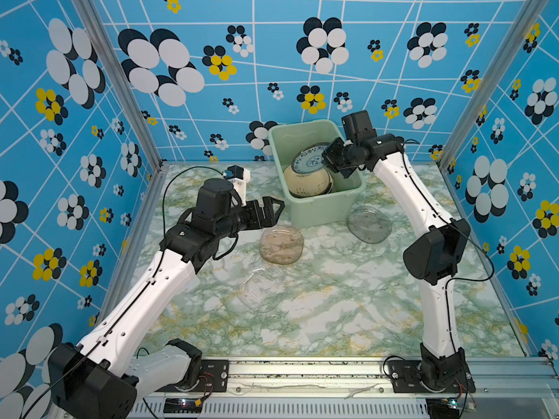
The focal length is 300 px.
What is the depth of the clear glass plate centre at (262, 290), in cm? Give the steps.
Actual span: about 12.4 cm
Edge pixels: (248, 275), (277, 304)
Apparent span = sqrt((277 - 248)^2 + (304 - 275)^2) = 41 px
Depth = focal length * actual span / apparent span = 300 * 12.4 / 41 = 90.7 cm
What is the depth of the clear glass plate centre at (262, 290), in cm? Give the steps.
Actual span: about 12.4 cm
Edge pixels: (247, 305), (278, 275)
Apparent span = sqrt((278 - 247)^2 + (305 - 275)^2) = 43 px
Depth = focal length * actual span / apparent span = 300 * 12.4 / 43 = 86.5 cm
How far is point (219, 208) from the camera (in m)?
0.56
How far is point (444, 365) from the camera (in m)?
0.64
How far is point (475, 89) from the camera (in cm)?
100.2
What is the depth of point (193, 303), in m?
0.88
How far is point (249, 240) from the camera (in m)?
1.00
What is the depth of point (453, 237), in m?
0.59
